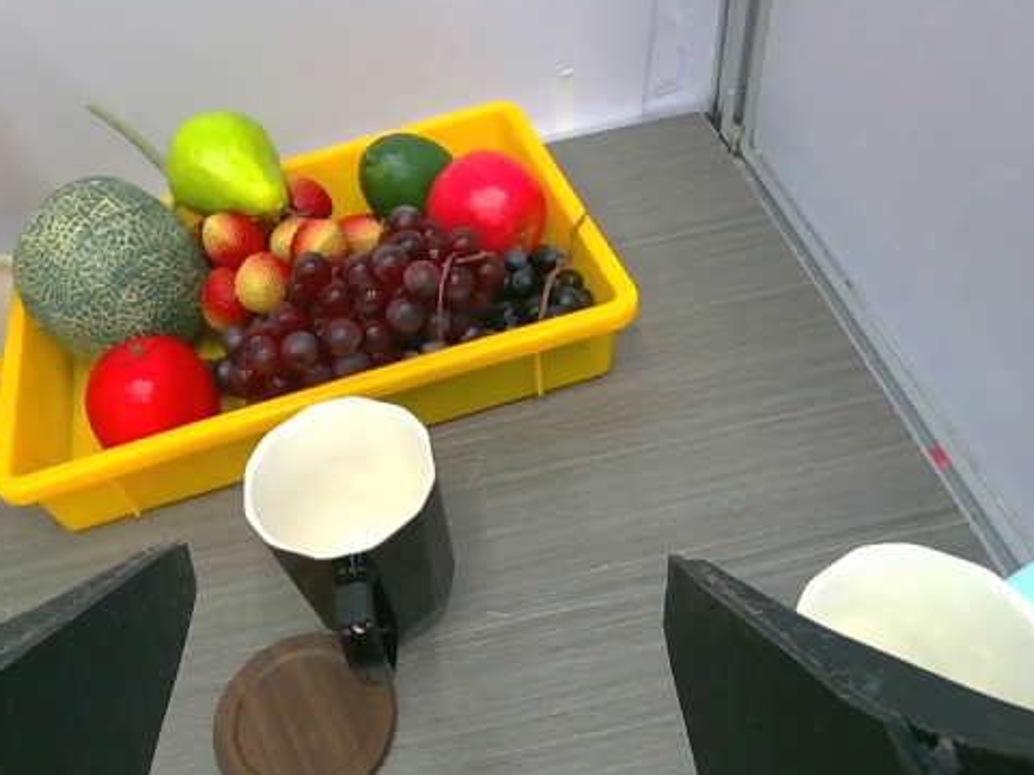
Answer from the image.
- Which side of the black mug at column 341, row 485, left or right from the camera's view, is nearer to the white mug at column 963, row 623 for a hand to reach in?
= right
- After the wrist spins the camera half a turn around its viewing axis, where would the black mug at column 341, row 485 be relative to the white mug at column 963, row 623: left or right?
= right
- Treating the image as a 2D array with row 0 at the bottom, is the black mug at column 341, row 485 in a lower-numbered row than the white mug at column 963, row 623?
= no
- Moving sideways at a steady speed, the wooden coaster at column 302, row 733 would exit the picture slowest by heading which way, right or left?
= right
